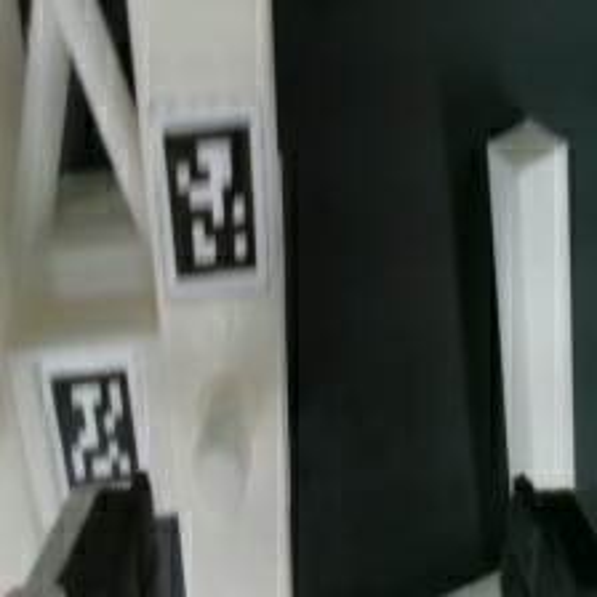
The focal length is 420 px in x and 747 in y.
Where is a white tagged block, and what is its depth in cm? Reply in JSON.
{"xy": [529, 163], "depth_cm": 17.7}
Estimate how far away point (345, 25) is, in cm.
18.9
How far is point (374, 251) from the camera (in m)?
0.213
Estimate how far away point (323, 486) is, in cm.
24.3
